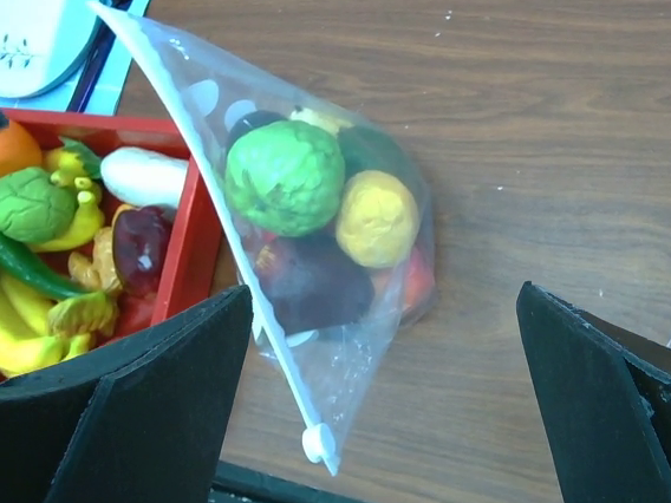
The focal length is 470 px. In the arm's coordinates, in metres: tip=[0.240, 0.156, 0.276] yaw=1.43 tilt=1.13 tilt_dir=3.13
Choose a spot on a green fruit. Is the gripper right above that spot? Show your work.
Green fruit: pixel (38, 209)
Where the gripper would land: (466, 331)
Offset right in the image ~ -0.371 m
Offset up in the image ~ 0.106 m
Image right, in the arm's axes = (cos(yaw), sin(yaw)) = (cos(1.43), sin(1.43)) = (0.140, 0.990)
Image up, in the arm's axes = (-sin(yaw), cos(yaw)) = (-0.990, 0.140)
Move = offset right * image right + offset up * image up = -0.371 * (0.140, 0.990) + 0.106 * (-0.990, 0.140) = (-0.157, -0.352) m
Goal = tip + move = (0.240, 0.156) + (-0.157, -0.352) = (0.083, -0.196) m
Distance to move = sqrt((-0.157)**2 + (-0.352)**2) = 0.385 m
Lined up (within 0.02 m)? 0.385 >= 0.02, so no
